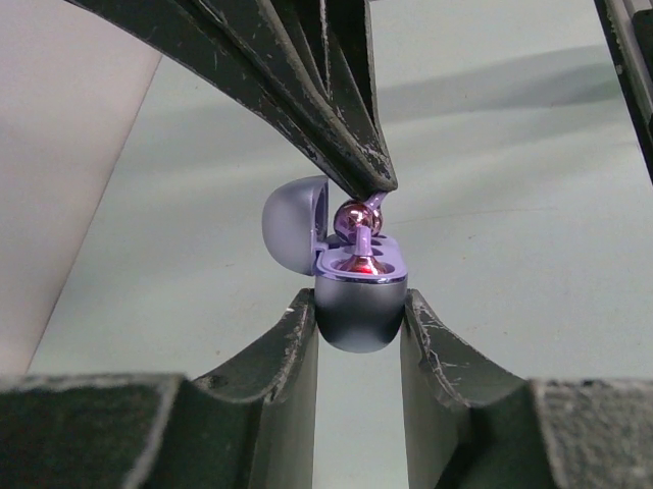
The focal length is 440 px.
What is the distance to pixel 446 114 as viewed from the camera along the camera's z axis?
0.546 m

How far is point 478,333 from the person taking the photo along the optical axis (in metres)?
0.402

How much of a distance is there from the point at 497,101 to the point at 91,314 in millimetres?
567

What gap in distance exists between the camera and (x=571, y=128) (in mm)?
477

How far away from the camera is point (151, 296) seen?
549 millimetres

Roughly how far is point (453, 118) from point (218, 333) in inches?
14.94

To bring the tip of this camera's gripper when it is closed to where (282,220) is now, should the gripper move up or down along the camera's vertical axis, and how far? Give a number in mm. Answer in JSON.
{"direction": "up", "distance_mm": 26}

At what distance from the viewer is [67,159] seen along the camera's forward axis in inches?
25.00

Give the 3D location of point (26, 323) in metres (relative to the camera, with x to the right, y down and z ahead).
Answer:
(-0.360, 0.095, 0.564)

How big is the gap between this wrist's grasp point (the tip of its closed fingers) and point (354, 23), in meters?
0.098

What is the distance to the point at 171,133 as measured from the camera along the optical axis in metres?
0.699

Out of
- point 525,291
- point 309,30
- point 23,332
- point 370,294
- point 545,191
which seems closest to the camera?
point 370,294

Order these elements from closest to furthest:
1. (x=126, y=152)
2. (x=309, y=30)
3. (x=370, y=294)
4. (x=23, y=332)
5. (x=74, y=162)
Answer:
(x=370, y=294), (x=309, y=30), (x=23, y=332), (x=74, y=162), (x=126, y=152)

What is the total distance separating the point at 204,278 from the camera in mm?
538

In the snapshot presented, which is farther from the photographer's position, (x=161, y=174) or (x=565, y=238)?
(x=161, y=174)

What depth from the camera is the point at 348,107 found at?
147 mm

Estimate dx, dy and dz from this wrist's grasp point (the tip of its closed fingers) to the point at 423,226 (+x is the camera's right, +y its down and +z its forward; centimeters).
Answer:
(9.5, -3.9, 32.8)

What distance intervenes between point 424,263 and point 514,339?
0.387 ft

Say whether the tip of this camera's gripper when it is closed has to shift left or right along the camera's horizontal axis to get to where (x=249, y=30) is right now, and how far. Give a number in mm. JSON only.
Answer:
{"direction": "left", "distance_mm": 35}

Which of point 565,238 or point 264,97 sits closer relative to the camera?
point 264,97

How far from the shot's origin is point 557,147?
472 mm

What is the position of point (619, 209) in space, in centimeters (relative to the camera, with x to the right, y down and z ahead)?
(29.6, -3.6, 41.3)

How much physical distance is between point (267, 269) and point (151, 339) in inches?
6.03

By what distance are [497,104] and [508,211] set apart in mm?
160

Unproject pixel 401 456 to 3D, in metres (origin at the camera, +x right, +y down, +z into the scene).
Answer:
(0.065, 0.184, 0.373)

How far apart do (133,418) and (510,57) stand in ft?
2.110

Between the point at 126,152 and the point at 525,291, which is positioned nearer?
the point at 525,291
